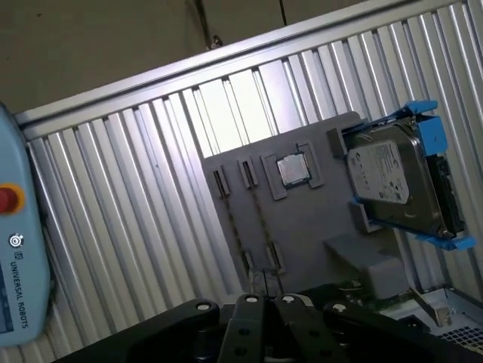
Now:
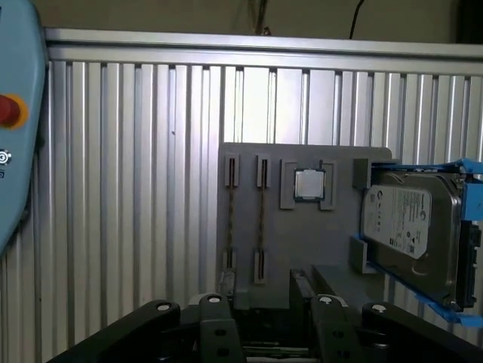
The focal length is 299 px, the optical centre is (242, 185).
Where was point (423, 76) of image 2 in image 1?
[363, 34]
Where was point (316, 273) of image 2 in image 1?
[328, 247]
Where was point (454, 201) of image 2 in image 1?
[414, 142]
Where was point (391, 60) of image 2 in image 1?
[328, 31]
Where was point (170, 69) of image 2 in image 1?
[134, 111]
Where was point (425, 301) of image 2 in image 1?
[424, 238]
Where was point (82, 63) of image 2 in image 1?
[56, 134]
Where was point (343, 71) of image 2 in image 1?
[289, 56]
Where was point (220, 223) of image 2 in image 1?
[226, 231]
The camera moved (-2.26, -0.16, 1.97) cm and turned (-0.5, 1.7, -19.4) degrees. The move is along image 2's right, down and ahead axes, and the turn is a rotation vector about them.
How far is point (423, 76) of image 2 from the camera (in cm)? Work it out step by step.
Match in image 1: (363, 34)
Lens distortion: small
Corrected for the turn = (363, 34) rotated by (0.5, -1.7, 19.4) degrees = (396, 80)
Parallax in x = 396 - 423 = -27 px
Pixels from centre = 396 - 242 = 154 px
Depth = (focal length * move right - pixels from centre * move ahead) / parallax = (299 * (-2.26) - 154 * 1.97) / (-27) = (-675.74 - 303.38) / (-27) = -979.12 / (-27) = 36.3 cm
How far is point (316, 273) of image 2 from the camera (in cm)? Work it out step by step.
Match in image 1: (328, 247)
Lens distortion: small
Corrected for the turn = (328, 247) rotated by (0.5, -1.7, 19.4) degrees = (294, 267)
Parallax in x = 294 - 316 = -22 px
Pixels from centre = 294 - 242 = 52 px
Depth = (focal length * move right - pixels from centre * move ahead) / parallax = (299 * (-2.26) - 52 * 1.97) / (-22) = (-675.74 - 102.44) / (-22) = -778.18 / (-22) = 35.4 cm
